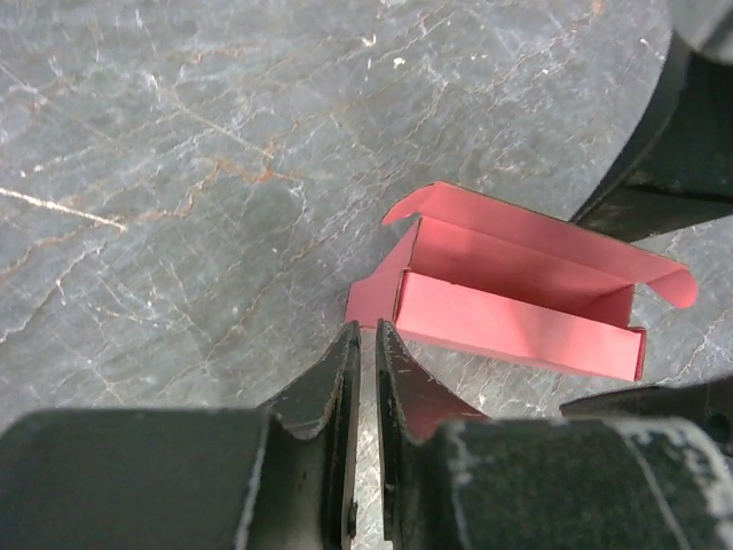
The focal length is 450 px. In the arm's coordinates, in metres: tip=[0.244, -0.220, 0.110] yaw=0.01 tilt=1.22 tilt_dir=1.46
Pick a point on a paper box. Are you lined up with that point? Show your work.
Paper box: pixel (489, 277)
Going straight down, the gripper lands at: (311, 370)
Offset right in the image ≈ 0.074 m
Offset up in the image ≈ 0.039 m
Image right, in the arm's axes = (cos(yaw), sin(yaw)) = (cos(0.01), sin(0.01)) = (1.000, 0.010)
Image up, in the arm's axes = (-sin(yaw), cos(yaw)) = (-0.010, 1.000)
Move = offset right × image right + offset up × image up = 0.074 × (1.000, 0.010) + 0.039 × (-0.010, 1.000) = (0.074, 0.040) m
Goal = tip + move = (0.244, -0.220) + (0.074, 0.040) = (0.318, -0.180) m
Distance to move = √(0.074² + 0.040²) = 0.084 m
Lined up (within 0.02 m)? 0.084 ≥ 0.02, so no
